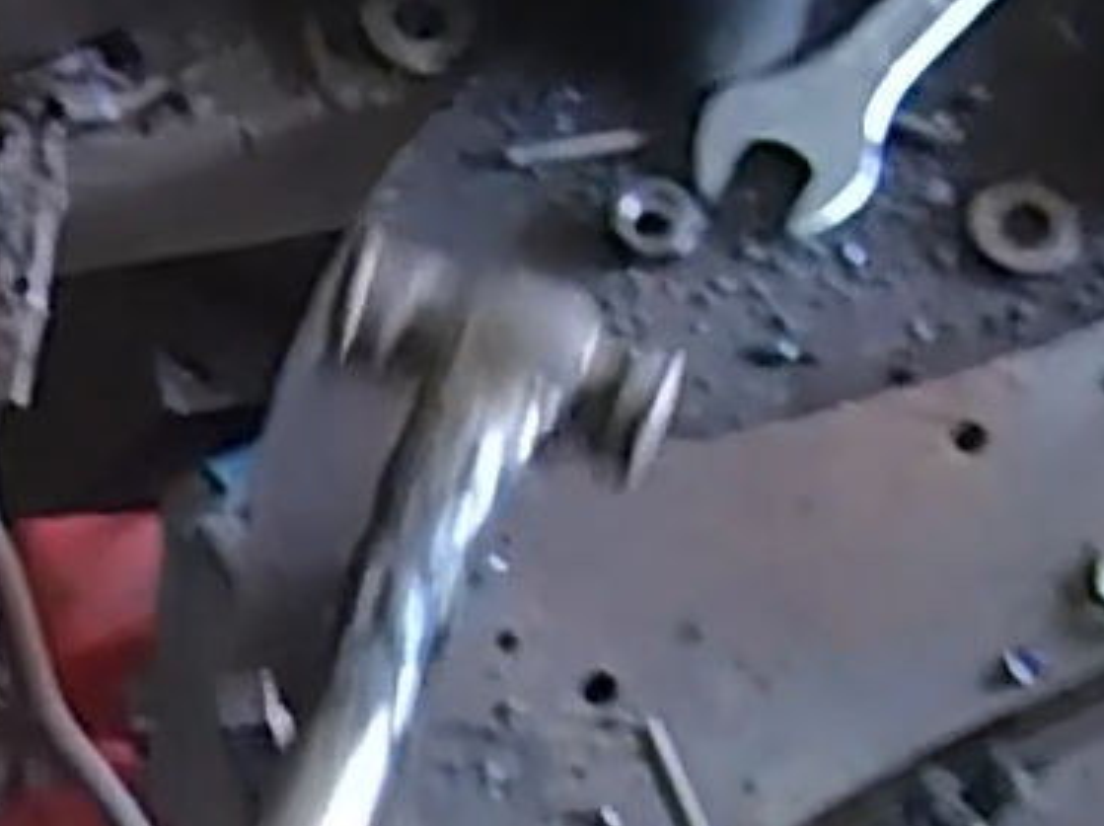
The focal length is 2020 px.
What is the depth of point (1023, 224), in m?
0.460
